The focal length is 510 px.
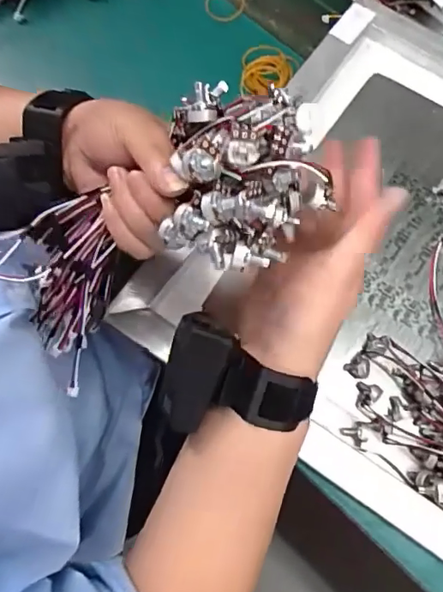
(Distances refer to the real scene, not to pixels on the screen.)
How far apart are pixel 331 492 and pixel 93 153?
0.983 ft

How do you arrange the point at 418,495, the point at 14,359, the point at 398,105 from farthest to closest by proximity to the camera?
the point at 398,105, the point at 418,495, the point at 14,359

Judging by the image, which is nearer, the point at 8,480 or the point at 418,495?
the point at 8,480

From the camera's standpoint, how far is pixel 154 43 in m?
0.545

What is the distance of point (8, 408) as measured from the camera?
0.279m

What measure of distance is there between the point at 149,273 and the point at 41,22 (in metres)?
0.299

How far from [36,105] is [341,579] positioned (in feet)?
3.544

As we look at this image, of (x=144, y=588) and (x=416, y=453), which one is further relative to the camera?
(x=416, y=453)

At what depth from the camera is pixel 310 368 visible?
0.296 m

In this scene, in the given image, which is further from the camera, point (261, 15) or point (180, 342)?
point (261, 15)

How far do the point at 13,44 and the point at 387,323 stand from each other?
47.2 cm

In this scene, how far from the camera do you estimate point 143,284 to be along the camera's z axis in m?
0.469

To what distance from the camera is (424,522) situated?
14.73 inches

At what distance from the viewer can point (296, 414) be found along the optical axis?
29.9 cm

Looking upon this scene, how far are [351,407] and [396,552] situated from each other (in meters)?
0.113

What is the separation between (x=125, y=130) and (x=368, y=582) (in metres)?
1.080

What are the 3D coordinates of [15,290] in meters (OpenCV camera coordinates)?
(-0.130, -0.003, 0.337)

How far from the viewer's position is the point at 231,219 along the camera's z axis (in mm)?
266

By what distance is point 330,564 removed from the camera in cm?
106.1

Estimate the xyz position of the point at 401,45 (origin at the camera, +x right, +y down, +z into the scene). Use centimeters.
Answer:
(18.2, -25.1, 50.7)

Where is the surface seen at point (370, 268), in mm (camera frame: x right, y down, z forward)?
(134, -24, 453)

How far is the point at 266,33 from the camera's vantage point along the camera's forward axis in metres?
0.527

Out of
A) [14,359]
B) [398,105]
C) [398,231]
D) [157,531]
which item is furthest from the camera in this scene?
[398,105]
